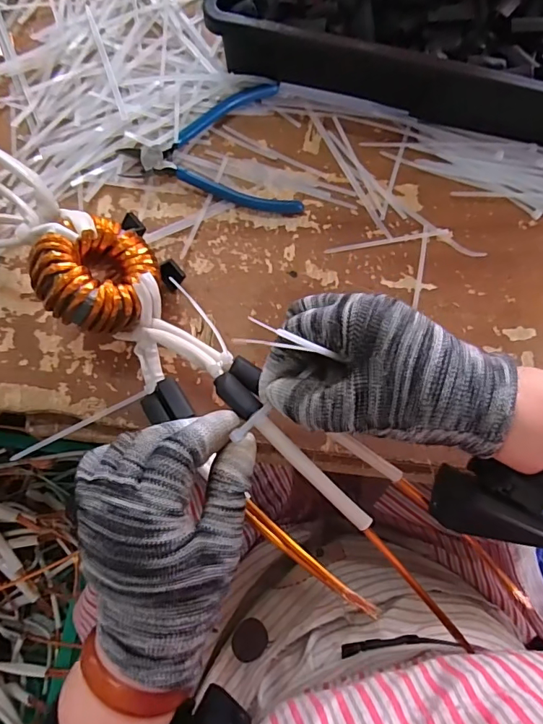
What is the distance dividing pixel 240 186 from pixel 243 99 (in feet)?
0.278

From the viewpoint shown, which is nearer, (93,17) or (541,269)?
(541,269)

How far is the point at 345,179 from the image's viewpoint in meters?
0.383

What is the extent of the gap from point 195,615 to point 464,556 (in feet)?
1.020

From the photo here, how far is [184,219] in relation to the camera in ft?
1.217

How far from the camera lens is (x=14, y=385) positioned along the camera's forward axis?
33.0cm

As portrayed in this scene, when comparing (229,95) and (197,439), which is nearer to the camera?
(197,439)

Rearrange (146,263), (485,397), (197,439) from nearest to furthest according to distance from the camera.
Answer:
(485,397), (197,439), (146,263)

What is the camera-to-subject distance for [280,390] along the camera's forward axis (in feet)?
0.763

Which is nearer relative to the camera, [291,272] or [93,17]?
[291,272]

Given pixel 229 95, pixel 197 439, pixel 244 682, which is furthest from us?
pixel 229 95

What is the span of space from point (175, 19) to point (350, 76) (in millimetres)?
170

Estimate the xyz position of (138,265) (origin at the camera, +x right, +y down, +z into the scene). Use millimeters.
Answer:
(-91, -67, 314)

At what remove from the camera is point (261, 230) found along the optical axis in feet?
1.217

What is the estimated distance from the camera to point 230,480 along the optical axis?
24.0 centimetres

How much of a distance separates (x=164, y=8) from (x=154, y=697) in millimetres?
525

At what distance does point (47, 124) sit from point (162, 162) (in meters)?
0.111

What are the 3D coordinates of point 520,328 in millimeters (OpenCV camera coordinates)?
(195, -26, 355)

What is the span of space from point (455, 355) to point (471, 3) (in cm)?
37.5

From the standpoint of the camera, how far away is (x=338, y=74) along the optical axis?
0.377m

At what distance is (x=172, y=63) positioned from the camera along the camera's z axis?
400 millimetres

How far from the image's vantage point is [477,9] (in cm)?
39.7

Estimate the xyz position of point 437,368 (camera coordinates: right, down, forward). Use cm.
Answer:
(7.6, 0.3, 20.7)
